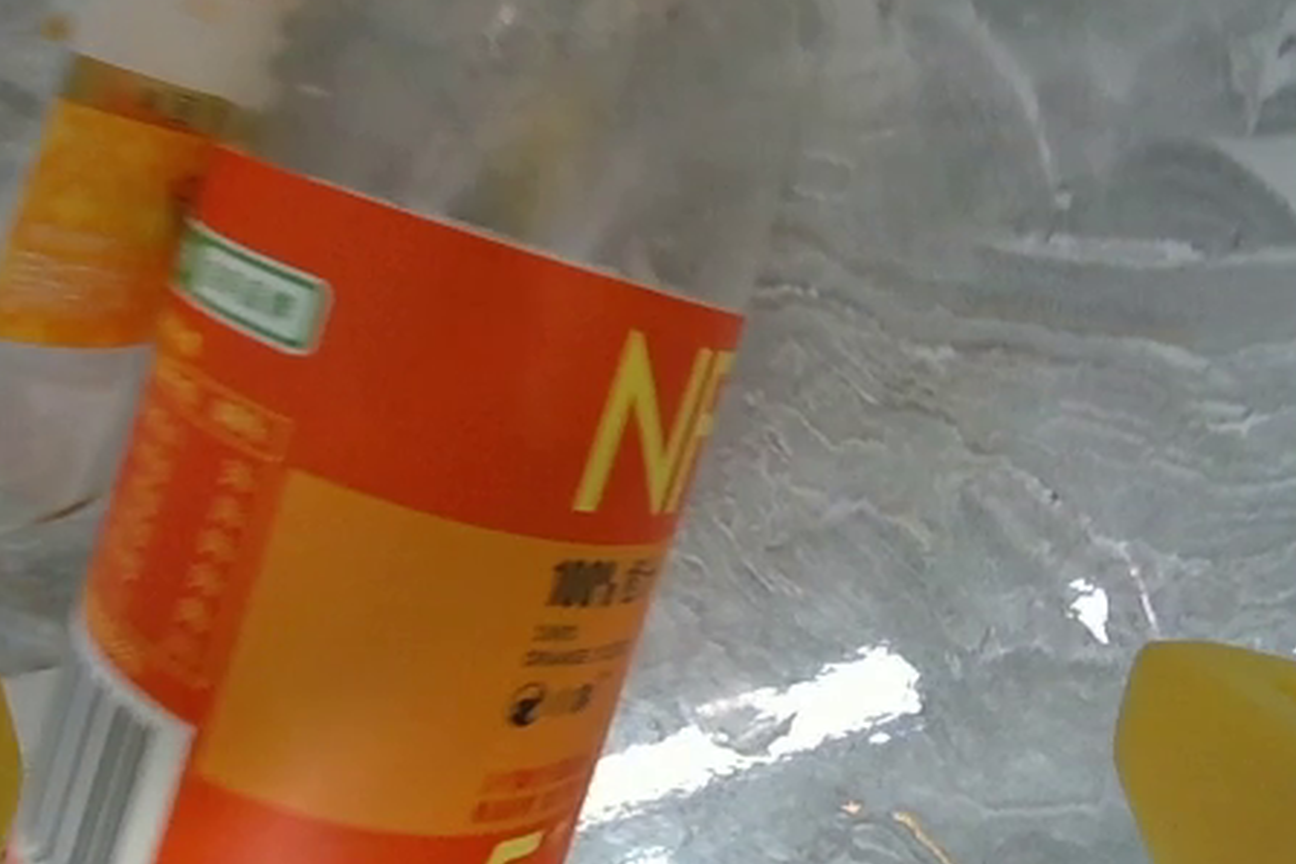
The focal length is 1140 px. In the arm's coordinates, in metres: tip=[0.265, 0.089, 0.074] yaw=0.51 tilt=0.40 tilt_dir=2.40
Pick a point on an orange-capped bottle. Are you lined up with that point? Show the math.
Orange-capped bottle: at (468, 453)
Spot straight below the gripper: (579, 668)
Offset right in the image ≈ -0.008 m
Offset up in the image ≈ 0.022 m
Image right, in the arm's axes = (cos(yaw), sin(yaw)) = (cos(0.51), sin(0.51)) = (0.873, 0.488)
Image up, in the arm's axes = (-sin(yaw), cos(yaw)) = (-0.488, 0.873)
Move = offset right × image right + offset up × image up = -0.008 × (0.873, 0.488) + 0.022 × (-0.488, 0.873) = (-0.018, 0.015) m
Target = tip + move = (0.265, 0.089) + (-0.018, 0.015) = (0.247, 0.104) m
Length of the move = √((-0.018)² + 0.015²) = 0.023 m
Lined up (within 0.02 m)? 0.023 ≥ 0.02, so no
